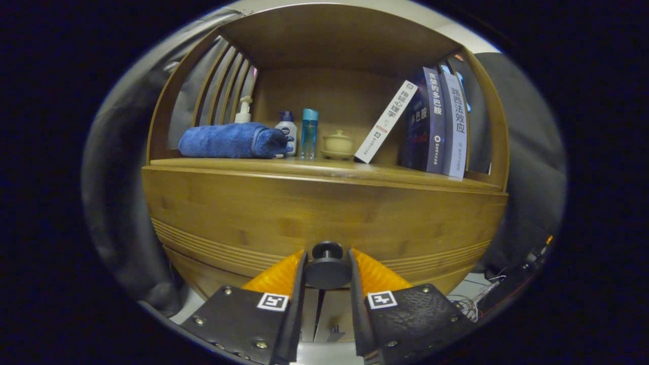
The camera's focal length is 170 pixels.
**Estimate the camera's range to the pump bottle at <244, 110>. Use inches.**
14.4

**Would you say the small lidded pot at <338, 144> sits under 10 inches away from the camera?**
no

**Could you estimate how far the spot at pixel <410, 251> is from the camera? Use inches.**
6.4

